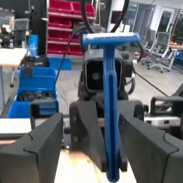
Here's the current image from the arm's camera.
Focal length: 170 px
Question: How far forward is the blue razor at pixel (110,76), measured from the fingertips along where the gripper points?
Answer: 2 centimetres.

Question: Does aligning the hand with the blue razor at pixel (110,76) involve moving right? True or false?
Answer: True.

